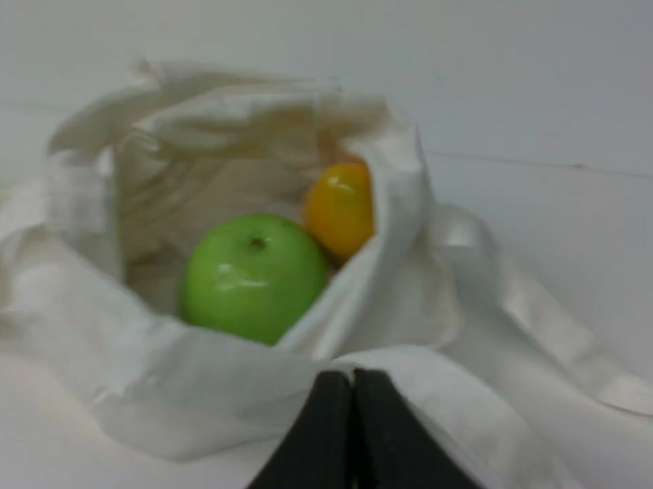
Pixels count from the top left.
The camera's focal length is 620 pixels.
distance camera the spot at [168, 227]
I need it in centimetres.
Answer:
38.3 centimetres
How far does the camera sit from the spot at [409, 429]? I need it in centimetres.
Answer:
9.0 centimetres
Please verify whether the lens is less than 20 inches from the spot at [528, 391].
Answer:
yes
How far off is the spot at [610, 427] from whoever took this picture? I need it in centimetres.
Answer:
32.6 centimetres
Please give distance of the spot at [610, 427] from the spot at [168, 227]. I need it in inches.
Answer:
10.9 inches
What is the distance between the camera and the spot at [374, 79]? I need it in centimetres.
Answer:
52.3 centimetres
